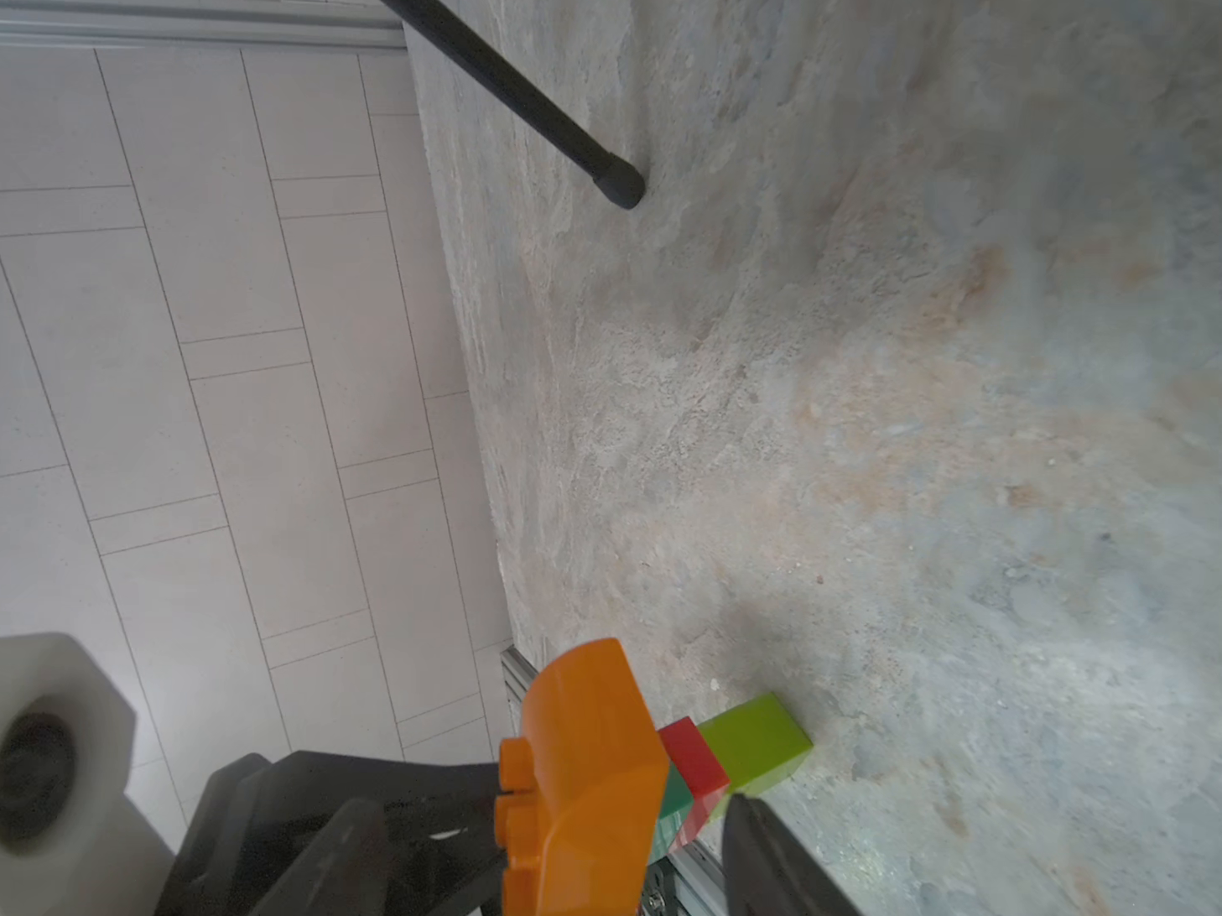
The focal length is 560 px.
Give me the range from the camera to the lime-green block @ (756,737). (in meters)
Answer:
0.284 m
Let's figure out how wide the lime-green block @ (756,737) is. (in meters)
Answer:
0.045 m
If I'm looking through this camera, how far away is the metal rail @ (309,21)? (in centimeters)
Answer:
60.6 cm
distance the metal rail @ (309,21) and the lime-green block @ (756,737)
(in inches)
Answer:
30.0 in
